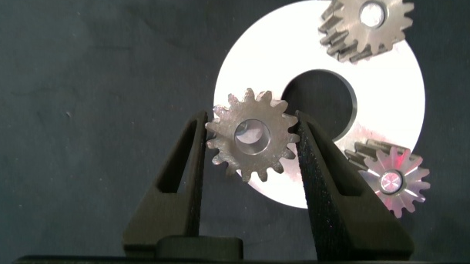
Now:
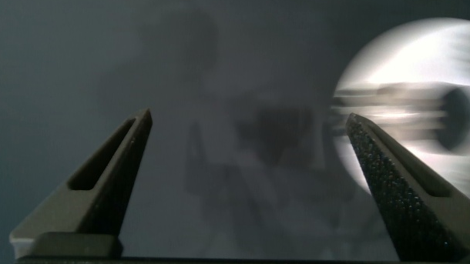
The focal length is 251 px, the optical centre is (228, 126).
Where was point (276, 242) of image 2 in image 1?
out of view
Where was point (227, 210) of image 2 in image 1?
[116, 250]
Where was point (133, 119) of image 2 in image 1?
on the gripper
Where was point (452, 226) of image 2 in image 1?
on the gripper
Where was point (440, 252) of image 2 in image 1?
on the gripper
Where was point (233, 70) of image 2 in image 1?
[85, 98]
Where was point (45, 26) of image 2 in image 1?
out of view
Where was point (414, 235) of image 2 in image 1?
on the gripper
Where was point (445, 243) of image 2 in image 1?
on the gripper
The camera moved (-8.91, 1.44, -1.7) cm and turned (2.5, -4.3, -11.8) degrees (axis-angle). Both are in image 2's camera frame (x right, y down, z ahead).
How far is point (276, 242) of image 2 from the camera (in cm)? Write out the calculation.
Match in image 1: out of view, so can't triangulate
Depth ≈ 20.5 cm
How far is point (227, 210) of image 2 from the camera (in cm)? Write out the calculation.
Match in image 1: (116, 250)
Lens distortion: small
Without the rotation = (116, 250) rotated by (-2.5, 4.3, 11.8) degrees = (112, 236)
Parallax in x = 112 - 227 = -115 px
Pixels from centre = 112 - 228 = -116 px
Depth = (focal length · move right - pixels from centre · move ahead) / parallax = (251 · (-8.91) - (-116) · (-1.7)) / (-115) = (-2236.41 - 197.2) / (-115) = -2433.61 / (-115) = 21.2 cm
